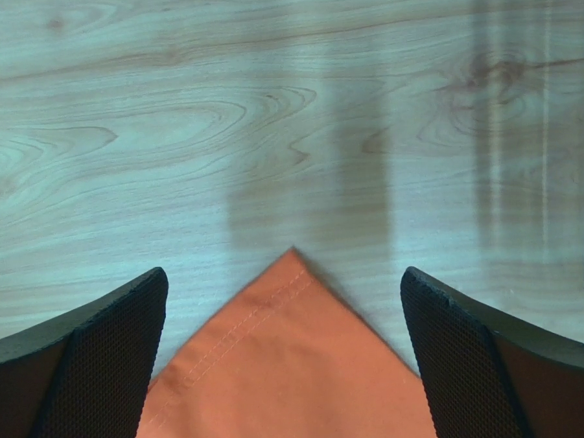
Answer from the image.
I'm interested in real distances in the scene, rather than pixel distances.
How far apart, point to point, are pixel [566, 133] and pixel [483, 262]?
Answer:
66 millimetres
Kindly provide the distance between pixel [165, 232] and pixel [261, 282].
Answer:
52 millimetres
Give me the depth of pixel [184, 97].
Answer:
186 millimetres
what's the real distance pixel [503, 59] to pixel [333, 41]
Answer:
72 millimetres
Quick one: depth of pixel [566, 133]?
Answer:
181 millimetres
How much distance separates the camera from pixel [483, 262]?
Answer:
195 millimetres
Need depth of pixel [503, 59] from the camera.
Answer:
176 millimetres
